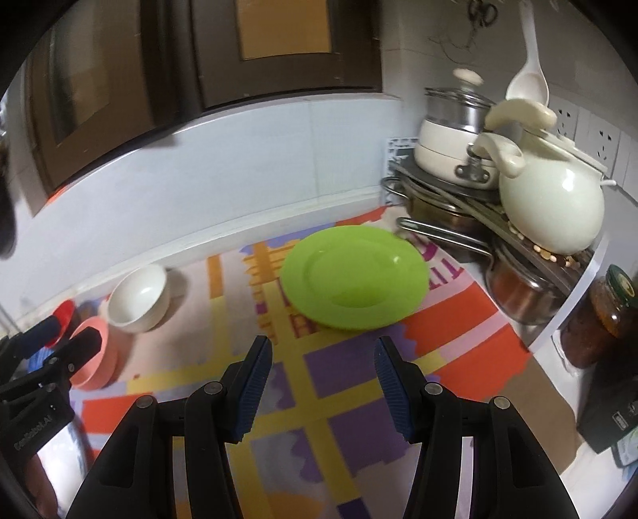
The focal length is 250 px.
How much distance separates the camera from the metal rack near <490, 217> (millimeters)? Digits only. 247
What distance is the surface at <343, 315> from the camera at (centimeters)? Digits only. 29.6
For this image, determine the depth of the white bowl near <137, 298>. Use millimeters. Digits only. 333
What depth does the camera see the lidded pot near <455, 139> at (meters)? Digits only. 0.265
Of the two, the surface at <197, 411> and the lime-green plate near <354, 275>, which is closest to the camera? surface at <197, 411>
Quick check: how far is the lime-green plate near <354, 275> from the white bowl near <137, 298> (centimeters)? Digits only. 36.7
